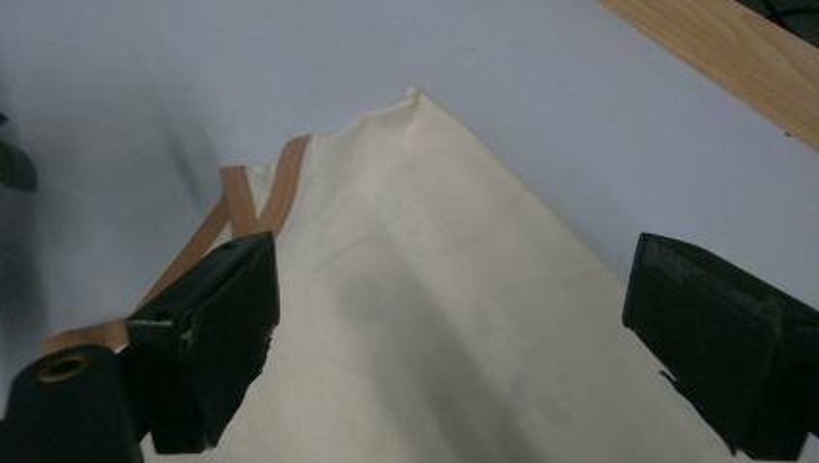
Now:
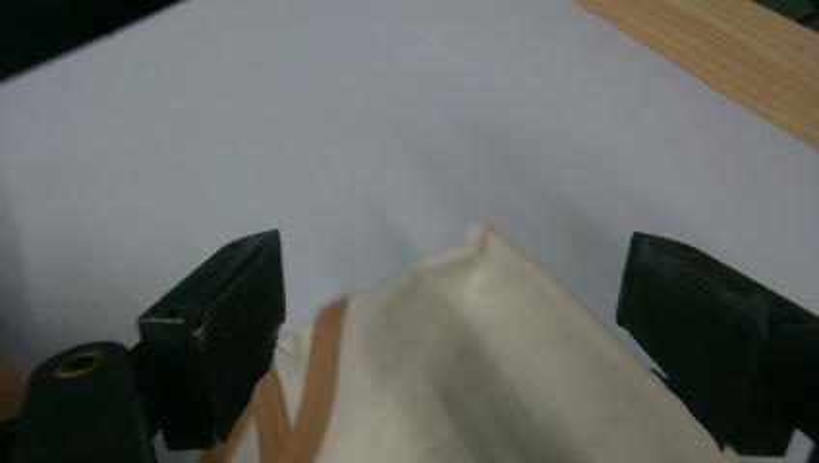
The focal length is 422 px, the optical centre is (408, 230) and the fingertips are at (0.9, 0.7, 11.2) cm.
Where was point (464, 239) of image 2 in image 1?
[401, 96]
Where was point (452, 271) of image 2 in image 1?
[393, 120]
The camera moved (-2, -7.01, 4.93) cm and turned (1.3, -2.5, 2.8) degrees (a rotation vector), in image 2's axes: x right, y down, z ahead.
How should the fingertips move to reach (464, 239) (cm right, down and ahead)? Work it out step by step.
Same point in image 1: (401, 96)
Lens distortion: small
Corrected for the turn = (401, 96) rotated by (-1.3, 2.5, -2.8) degrees = (413, 107)
Disparity in y = 107 − 239 = -132 px
Pixels from centre = 107 − 230 = -123 px
Depth = (focal length × move down − pixels from centre × move ahead) / disparity = (422 × (-7.01) − (-123) × 4.93) / (-132) = (-2958.22 − (-606.39)) / (-132) = -2351.83 / (-132) = 17.8 cm
Right of the camera = (x − centre x) × depth / focal length = (464 − 408) × 17.8 / 422 = 2.4 cm
Down from the camera = (y − centre y) × depth / focal length = (239 − 230) × 17.8 / 422 = 0.4 cm
Offset = (right, down, depth) − fingertips = (2.4, 0.4, 17.8) − (0.9, 0.7, 11.2) = (1.5, -0.3, 6.6) cm
Is that point where the fingertips would close? no
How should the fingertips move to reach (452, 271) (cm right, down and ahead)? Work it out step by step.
Same point in image 1: (393, 120)
Lens distortion: small
Corrected for the turn = (393, 120) rotated by (-1.3, 2.5, -2.8) degrees = (406, 131)
Disparity in y = 131 − 271 = -140 px
Pixels from centre = 131 − 230 = -99 px
Depth = (focal length × move down − pixels from centre × move ahead) / disparity = (422 × (-7.01) − (-99) × 4.93) / (-140) = (-2958.22 − (-488.07)) / (-140) = -2470.15 / (-140) = 17.6 cm
Right of the camera = (x − centre x) × depth / focal length = (452 − 408) × 17.6 / 422 = 1.8 cm
Down from the camera = (y − centre y) × depth / focal length = (271 − 230) × 17.6 / 422 = 1.7 cm
Offset = (right, down, depth) − fingertips = (1.8, 1.7, 17.6) − (0.9, 0.7, 11.2) = (0.9, 1.0, 6.4) cm
Is that point where the fingertips would close? no
